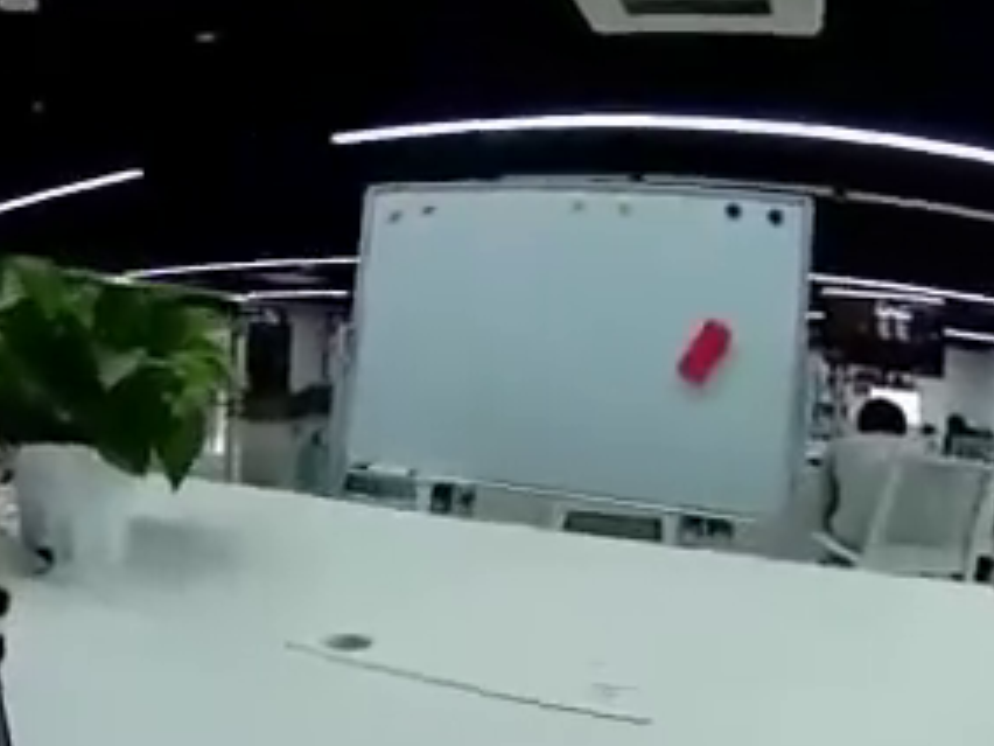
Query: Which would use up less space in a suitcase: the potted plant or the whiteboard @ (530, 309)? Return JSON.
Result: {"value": "the potted plant"}
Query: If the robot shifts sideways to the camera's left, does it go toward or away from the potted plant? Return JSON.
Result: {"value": "toward"}
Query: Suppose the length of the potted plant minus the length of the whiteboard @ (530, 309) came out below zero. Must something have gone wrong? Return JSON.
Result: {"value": "no"}
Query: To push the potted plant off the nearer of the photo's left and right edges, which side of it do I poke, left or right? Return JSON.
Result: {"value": "right"}
